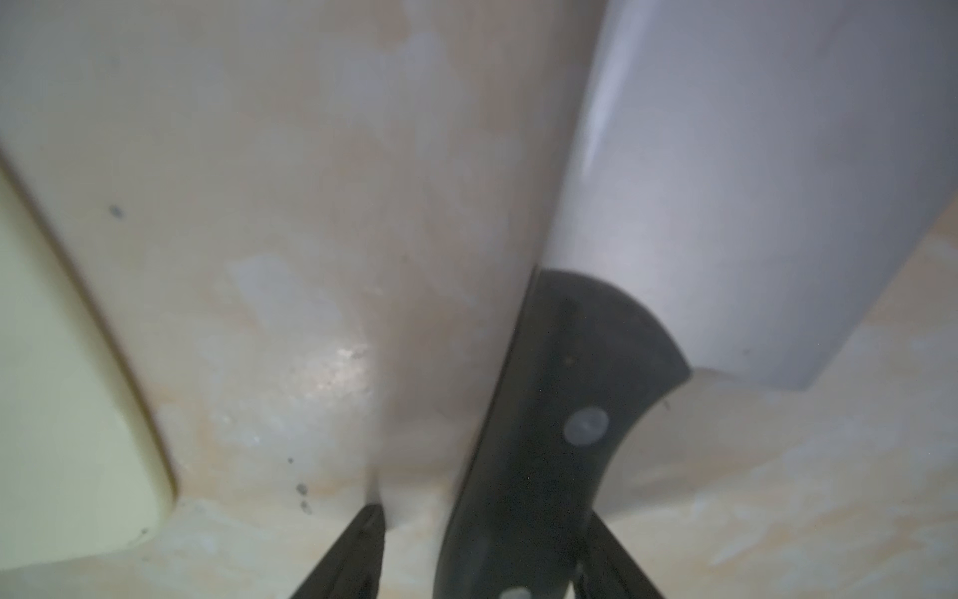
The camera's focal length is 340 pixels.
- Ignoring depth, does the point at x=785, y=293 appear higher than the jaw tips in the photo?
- Yes.
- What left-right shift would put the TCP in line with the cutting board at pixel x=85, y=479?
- Approximately 9.6 centimetres to the left.
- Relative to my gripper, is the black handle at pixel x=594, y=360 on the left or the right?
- From what I can see, right.
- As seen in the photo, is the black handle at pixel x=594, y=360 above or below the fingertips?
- The black handle at pixel x=594, y=360 appears above the fingertips in the photo.
